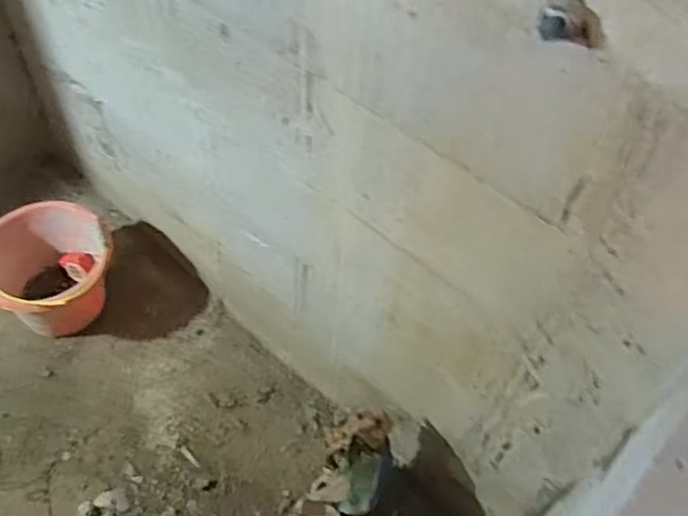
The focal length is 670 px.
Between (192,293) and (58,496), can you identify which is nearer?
(58,496)

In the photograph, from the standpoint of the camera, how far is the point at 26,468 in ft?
4.325

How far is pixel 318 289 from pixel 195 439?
0.450m

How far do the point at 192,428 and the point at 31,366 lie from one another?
395 mm

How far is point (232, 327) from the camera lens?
1519 millimetres

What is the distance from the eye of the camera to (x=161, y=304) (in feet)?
5.270

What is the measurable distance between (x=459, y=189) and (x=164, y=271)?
103.6cm

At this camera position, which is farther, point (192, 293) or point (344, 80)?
point (192, 293)

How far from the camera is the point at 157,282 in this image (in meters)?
1.617

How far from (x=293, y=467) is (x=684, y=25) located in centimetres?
109.8

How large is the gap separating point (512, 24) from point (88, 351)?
122.0 cm

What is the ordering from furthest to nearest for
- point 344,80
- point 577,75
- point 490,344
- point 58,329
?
point 58,329 > point 490,344 > point 344,80 > point 577,75

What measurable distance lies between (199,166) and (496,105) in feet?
2.241

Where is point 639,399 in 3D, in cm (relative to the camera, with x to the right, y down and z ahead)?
(31.1, 14.9, 74.3)

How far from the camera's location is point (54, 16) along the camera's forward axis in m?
1.260

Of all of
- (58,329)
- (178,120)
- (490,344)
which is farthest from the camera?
(58,329)

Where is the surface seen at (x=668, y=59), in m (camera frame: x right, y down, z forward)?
(0.237, -0.147, 0.501)

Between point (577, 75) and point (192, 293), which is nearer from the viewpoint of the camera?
point (577, 75)

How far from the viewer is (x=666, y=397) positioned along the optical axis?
2.309ft

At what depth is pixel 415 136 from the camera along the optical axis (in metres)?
0.744

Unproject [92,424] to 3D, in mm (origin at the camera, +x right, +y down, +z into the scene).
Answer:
(-524, 342, 1362)

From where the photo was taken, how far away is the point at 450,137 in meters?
0.713

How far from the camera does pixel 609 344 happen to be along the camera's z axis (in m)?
0.724
